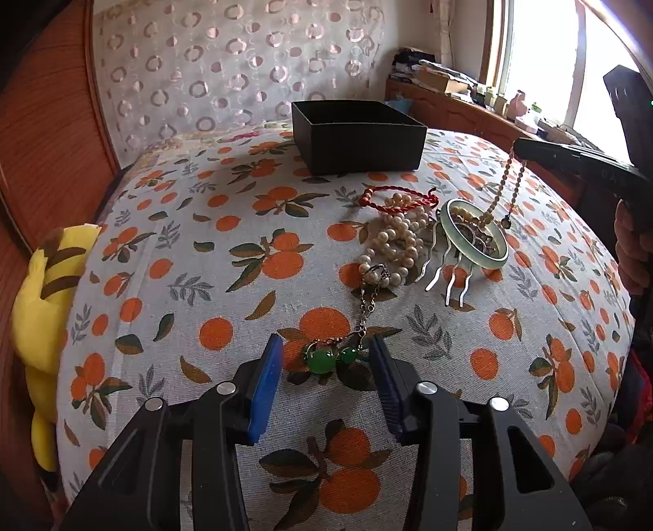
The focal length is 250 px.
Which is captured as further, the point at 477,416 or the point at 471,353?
the point at 471,353

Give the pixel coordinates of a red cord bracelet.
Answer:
(398, 200)

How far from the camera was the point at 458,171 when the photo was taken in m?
0.276

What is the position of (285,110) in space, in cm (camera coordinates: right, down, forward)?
(-33.8, -139.5, 174.4)

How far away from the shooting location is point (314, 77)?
157.1 centimetres

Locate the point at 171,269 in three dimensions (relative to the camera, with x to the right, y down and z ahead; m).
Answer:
(-0.116, -0.007, 0.162)

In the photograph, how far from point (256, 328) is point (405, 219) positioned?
13.0 centimetres

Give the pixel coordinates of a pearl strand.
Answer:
[392,245]

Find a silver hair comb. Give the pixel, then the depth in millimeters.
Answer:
[436,275], 162 millimeters

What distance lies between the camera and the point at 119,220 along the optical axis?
8.12 inches

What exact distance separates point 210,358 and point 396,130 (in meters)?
0.253

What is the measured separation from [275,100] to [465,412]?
2.216 m

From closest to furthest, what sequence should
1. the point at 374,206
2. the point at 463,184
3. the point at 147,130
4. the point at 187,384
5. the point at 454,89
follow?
1. the point at 187,384
2. the point at 374,206
3. the point at 463,184
4. the point at 454,89
5. the point at 147,130

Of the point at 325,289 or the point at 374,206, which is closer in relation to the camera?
the point at 325,289

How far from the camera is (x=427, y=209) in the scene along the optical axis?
196 millimetres

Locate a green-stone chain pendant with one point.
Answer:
[320, 362]

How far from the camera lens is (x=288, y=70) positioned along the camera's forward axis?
147.1 cm

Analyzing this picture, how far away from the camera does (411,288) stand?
0.155 metres

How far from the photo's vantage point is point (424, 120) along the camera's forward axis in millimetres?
1550

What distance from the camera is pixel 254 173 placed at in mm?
249

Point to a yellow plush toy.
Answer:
(45, 286)

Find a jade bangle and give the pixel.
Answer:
[476, 233]

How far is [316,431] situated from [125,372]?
0.393 ft
